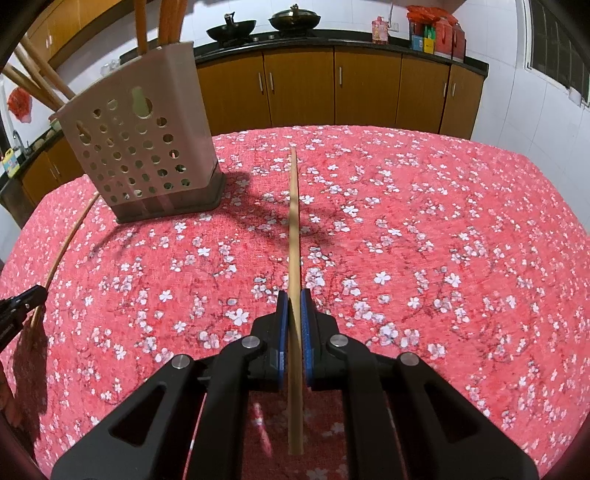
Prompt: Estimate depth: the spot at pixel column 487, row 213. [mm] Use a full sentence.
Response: The spot at pixel column 487, row 213 lies at roughly 174 mm from the camera.

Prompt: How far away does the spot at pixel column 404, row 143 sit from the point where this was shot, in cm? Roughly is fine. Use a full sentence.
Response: The camera sees the spot at pixel column 404, row 143 at a depth of 26 cm.

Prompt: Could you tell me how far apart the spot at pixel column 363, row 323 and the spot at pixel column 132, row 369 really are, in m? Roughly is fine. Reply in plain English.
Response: Straight-line distance, the spot at pixel column 363, row 323 to the spot at pixel column 132, row 369: 0.15 m.

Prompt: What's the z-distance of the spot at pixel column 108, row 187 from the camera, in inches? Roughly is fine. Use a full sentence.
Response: The spot at pixel column 108, row 187 sits 6 in from the camera.

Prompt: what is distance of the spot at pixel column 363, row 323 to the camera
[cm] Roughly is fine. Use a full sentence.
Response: The spot at pixel column 363, row 323 appears at a camera distance of 12 cm.

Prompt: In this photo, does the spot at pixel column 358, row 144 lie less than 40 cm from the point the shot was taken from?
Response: yes

